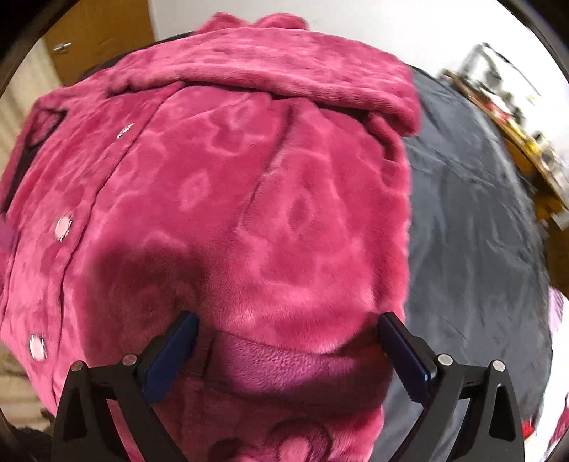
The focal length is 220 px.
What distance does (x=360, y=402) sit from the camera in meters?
0.09

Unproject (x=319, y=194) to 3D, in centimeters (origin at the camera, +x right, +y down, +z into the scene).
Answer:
(2.0, -3.4, 13.4)

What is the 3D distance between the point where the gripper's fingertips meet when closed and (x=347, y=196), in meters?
0.08

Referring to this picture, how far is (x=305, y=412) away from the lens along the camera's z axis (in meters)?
0.09

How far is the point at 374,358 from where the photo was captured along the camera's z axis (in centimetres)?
10.1

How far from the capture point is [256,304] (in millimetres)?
105

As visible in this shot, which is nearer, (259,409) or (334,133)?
(259,409)

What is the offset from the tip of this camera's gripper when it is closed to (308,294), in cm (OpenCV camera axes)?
(0.9, -1.3, -1.9)

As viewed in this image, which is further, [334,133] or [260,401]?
[334,133]

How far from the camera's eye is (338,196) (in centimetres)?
13.7

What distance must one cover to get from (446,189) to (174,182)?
24.3cm

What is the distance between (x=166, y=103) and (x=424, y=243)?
0.27m

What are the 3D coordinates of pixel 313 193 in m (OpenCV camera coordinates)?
(0.016, -0.035, 0.133)

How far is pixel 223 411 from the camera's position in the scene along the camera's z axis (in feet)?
0.29

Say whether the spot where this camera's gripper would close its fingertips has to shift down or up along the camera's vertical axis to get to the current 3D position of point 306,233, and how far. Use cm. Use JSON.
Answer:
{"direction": "up", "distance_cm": 4.5}

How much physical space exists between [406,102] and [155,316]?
283mm

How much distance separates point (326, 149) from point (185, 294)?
0.14m

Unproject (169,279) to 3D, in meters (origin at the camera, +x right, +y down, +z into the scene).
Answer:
(-0.070, 0.018, 0.116)

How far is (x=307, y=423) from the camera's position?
85 millimetres

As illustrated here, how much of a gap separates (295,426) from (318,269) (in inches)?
3.39

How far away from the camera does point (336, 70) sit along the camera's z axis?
0.611 feet

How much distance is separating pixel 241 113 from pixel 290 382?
0.20 meters

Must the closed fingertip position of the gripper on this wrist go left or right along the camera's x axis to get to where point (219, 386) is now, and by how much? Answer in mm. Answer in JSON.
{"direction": "left", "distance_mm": 36}

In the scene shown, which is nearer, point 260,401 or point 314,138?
point 260,401

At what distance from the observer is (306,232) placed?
0.405ft
